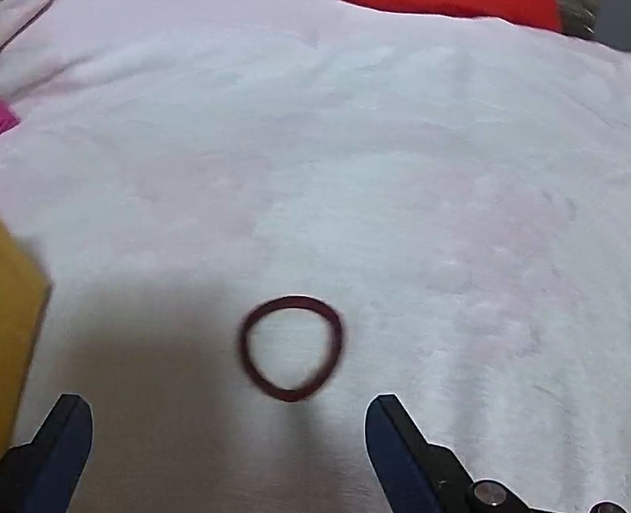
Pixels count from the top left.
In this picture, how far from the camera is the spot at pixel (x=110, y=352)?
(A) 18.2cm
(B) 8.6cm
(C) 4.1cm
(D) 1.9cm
A

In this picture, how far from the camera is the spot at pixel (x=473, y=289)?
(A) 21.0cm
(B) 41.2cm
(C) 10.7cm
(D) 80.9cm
A

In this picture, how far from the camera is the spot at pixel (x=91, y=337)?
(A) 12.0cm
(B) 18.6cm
B

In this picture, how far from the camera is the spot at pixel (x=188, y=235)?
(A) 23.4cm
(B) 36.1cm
A

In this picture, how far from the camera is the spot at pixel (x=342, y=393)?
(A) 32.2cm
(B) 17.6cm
B

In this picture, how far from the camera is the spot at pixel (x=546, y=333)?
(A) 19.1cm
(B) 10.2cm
A

